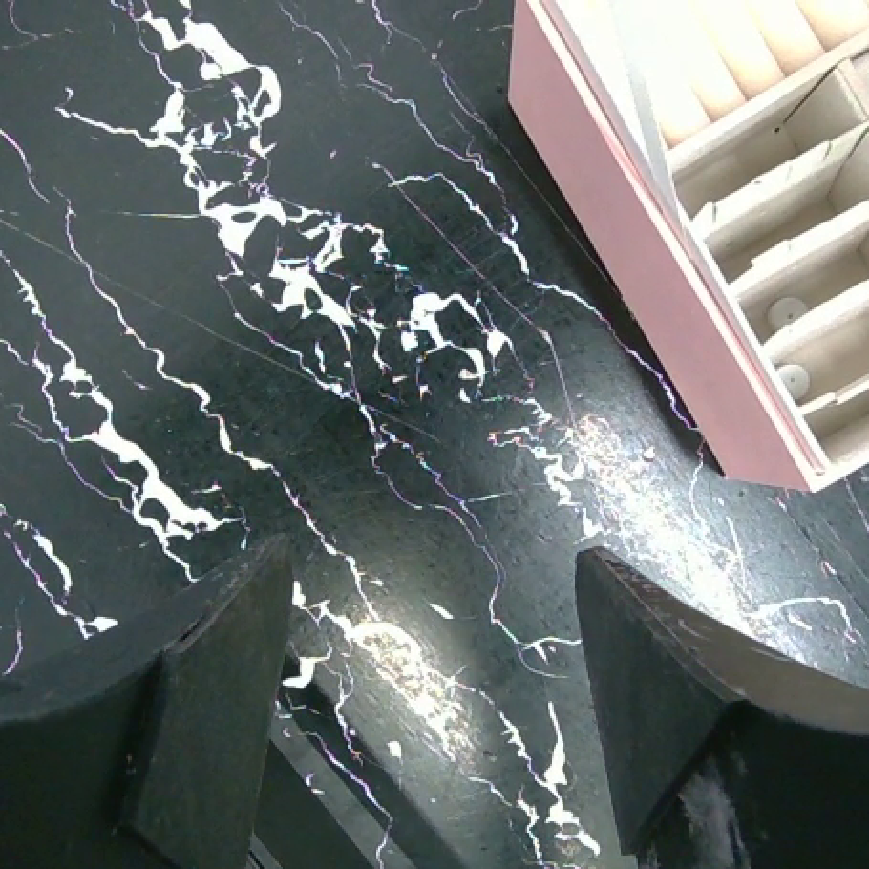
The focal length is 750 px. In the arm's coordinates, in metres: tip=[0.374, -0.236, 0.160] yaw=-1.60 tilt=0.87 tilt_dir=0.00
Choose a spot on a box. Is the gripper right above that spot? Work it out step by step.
Box: pixel (635, 251)
Where the gripper would land: (452, 516)
Offset right in the image ≈ 0.060 m
Offset up in the image ≈ 0.091 m
Image right, in the arm's axes = (cos(yaw), sin(yaw)) = (cos(-1.60), sin(-1.60)) = (-0.029, -1.000)
Image up, in the arm's axes = (-sin(yaw), cos(yaw)) = (1.000, -0.029)
Move = offset right · image right + offset up · image up = 0.060 · (-0.029, -1.000) + 0.091 · (1.000, -0.029) = (0.089, -0.063) m
Goal = tip + move = (0.374, -0.236) + (0.089, -0.063) = (0.463, -0.299) m
Length of the move = √(0.089² + (-0.063)²) = 0.109 m
Lined up (within 0.02 m)? 0.109 ≥ 0.02, so no
